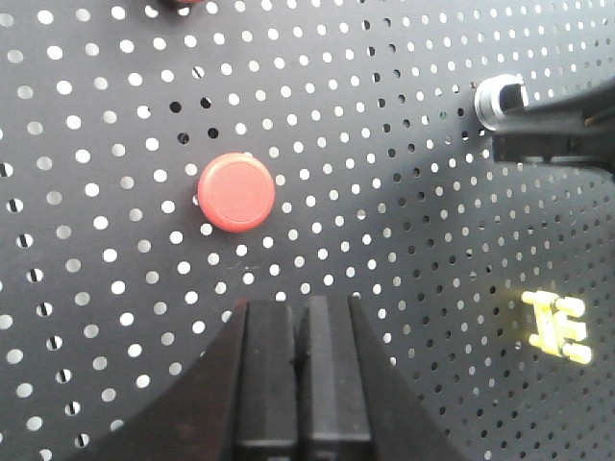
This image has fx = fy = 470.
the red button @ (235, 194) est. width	4 centimetres.
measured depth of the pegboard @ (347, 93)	29 centimetres.
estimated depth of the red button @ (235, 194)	24 centimetres.
